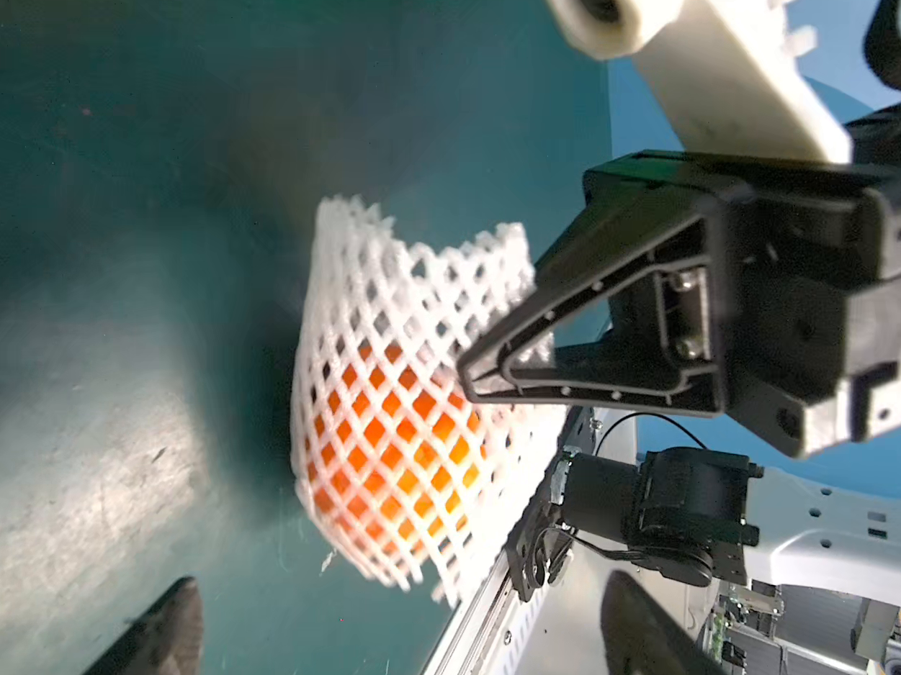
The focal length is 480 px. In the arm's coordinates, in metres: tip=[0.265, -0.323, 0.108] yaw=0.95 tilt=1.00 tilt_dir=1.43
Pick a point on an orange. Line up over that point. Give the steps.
Orange: at (438, 491)
Spot straight below the gripper: (161, 459)
Error right in the image ≈ 0.054 m
Error up in the image ≈ -0.012 m
Image right, in the arm's axes = (cos(yaw), sin(yaw)) = (cos(0.95), sin(0.95)) = (0.582, 0.813)
Image up, in the arm's axes = (-sin(yaw), cos(yaw)) = (-0.813, 0.582)
Move = error right · image right + error up · image up = 0.054 · (0.582, 0.813) + (-0.012) · (-0.813, 0.582) = (0.041, 0.037) m
New position = tip + move = (0.265, -0.323) + (0.041, 0.037) = (0.306, -0.286) m
Length of the move = √(0.041² + 0.037²) = 0.055 m
Lined up already (within 0.02 m)? 0.055 ≥ 0.02, so no
